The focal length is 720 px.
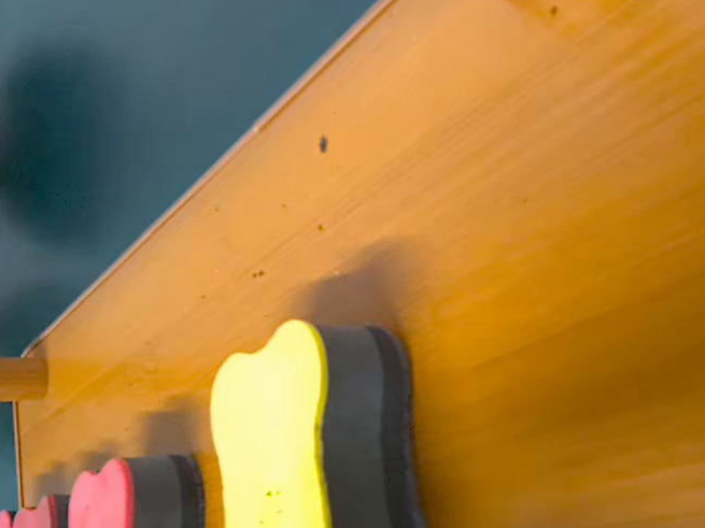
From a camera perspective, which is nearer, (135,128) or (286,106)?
(286,106)

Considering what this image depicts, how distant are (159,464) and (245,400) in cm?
5.5

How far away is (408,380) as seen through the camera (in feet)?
0.445

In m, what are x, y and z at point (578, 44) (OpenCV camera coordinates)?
(0.036, -0.032, 0.119)

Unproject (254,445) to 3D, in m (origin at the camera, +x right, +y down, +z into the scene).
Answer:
(-0.018, 0.032, 0.132)

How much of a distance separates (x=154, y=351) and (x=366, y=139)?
98 millimetres

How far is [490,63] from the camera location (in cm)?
13.3

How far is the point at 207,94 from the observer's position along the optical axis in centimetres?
22.1

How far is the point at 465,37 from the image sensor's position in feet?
0.453

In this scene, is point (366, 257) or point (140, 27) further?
point (140, 27)

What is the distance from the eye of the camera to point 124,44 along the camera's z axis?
270 mm

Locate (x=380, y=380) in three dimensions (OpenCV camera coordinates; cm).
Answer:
(0.5, 2.0, 13.1)

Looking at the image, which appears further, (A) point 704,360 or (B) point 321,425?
(B) point 321,425

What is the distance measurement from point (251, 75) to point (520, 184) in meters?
0.103

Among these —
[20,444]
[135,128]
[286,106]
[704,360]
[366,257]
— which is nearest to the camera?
[704,360]

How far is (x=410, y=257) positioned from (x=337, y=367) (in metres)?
0.027

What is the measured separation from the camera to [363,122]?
157 millimetres

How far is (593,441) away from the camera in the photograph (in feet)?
0.351

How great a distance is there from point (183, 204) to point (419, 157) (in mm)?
92

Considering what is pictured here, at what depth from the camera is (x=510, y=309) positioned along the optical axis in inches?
4.78

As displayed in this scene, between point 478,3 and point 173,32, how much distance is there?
134mm

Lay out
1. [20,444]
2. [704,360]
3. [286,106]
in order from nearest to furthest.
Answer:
[704,360], [286,106], [20,444]

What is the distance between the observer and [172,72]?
239 millimetres
